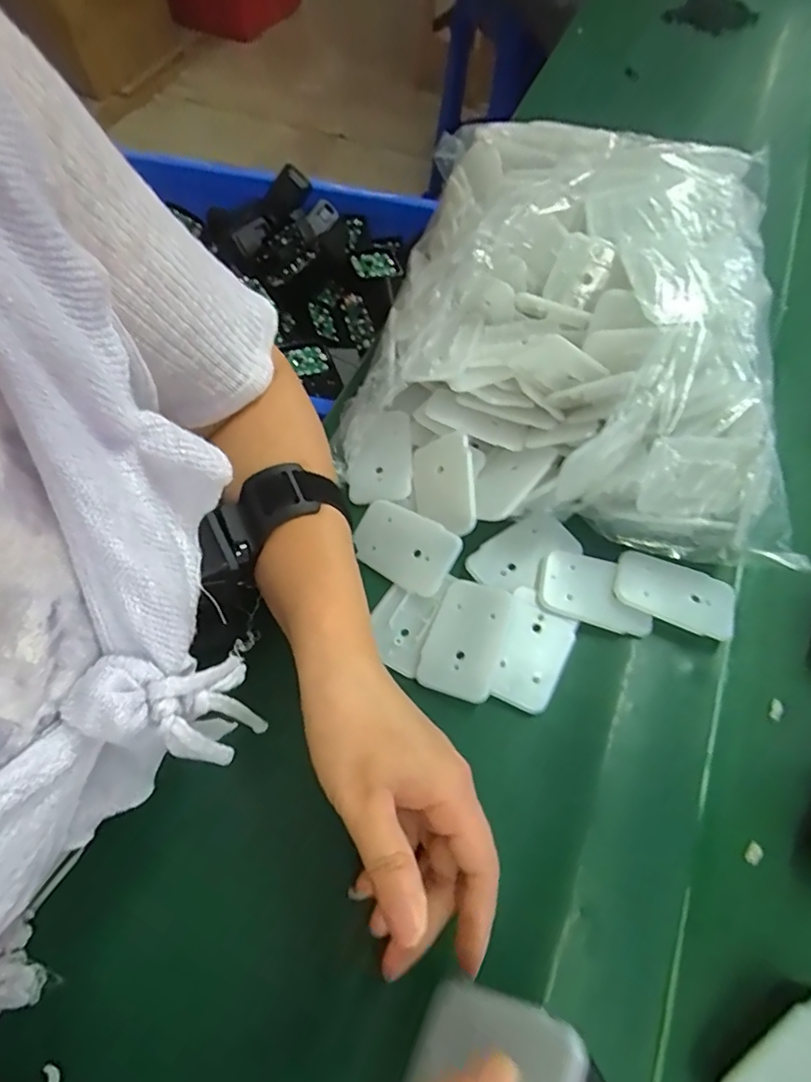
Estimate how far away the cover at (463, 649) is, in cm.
32.0
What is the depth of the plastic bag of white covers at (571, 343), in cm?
36.8
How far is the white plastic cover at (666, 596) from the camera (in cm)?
32.7
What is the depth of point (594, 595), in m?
0.327
